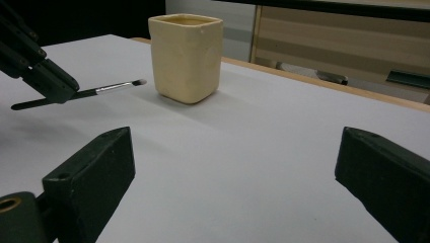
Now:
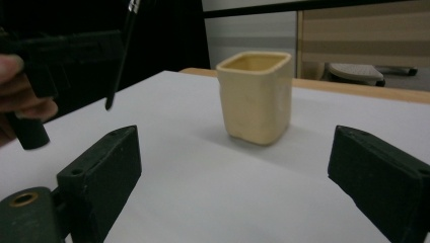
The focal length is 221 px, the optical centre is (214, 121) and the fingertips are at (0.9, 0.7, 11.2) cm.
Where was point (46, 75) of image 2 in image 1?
out of view
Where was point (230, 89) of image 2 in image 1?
[160, 41]
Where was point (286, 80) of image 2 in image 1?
[214, 43]
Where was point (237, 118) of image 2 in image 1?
[165, 74]
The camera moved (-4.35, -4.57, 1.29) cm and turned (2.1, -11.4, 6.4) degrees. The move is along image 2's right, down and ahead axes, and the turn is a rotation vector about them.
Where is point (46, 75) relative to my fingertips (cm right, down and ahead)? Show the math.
Same point in image 1: out of view, so can't triangulate
Estimated depth: about 18.6 cm
Right of the camera: about -14.3 cm
Down from the camera: about -3.9 cm
Offset = (right, down, depth) - fingertips = (-14.3, -3.9, 18.6) - (0.9, 0.7, 11.2) = (-15.2, -4.6, 7.4) cm
Between the fingers? no
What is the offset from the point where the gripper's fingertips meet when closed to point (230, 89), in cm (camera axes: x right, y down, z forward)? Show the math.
Same point in image 1: (160, 41)
Lens distortion: small
Without the rotation = (160, 41) rotated by (-2.1, 11.4, -6.4) degrees = (198, 56)
Shift in y = 56 - 89 = -33 px
Pixels from centre = 56 - 121 = -65 px
Depth = (focal length * move down - pixels from centre * move ahead) / shift = (221 * (-4.57) - (-65) * 1.29) / (-33) = (-1009.97 - (-83.85)) / (-33) = -926.12 / (-33) = 28.1 cm
Right of the camera = (x - centre x) * depth / focal length = (230 - 214) * 28.1 / 221 = 2.0 cm
Down from the camera = (y - centre y) * depth / focal length = (89 - 121) * 28.1 / 221 = -4.1 cm
Offset = (right, down, depth) - fingertips = (2.0, -4.1, 28.1) - (0.9, 0.7, 11.2) = (1.1, -4.8, 16.9) cm
Between the fingers? no
